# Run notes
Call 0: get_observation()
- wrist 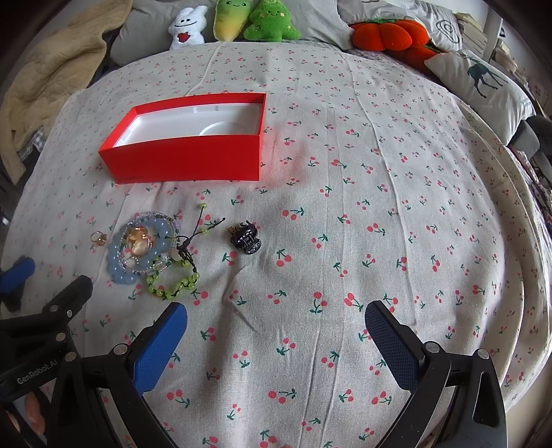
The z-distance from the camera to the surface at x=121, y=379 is 4.3 centimetres.
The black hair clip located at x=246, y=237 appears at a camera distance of 16.8 centimetres.
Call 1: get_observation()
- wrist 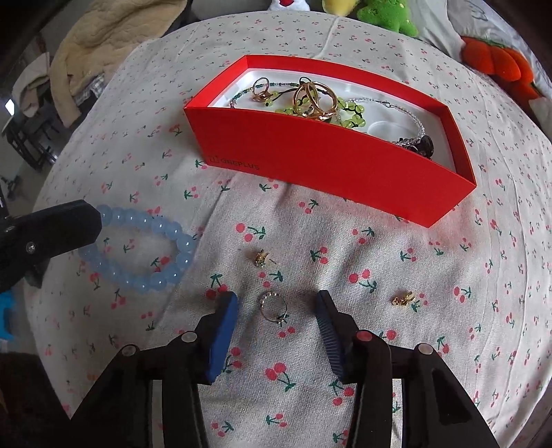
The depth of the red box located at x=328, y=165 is 11.4 centimetres.
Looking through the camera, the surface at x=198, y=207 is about 13.8 centimetres away.
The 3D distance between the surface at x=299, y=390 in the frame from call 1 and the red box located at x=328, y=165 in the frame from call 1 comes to 12.6 centimetres.
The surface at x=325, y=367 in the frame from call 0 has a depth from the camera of 12.7 centimetres.
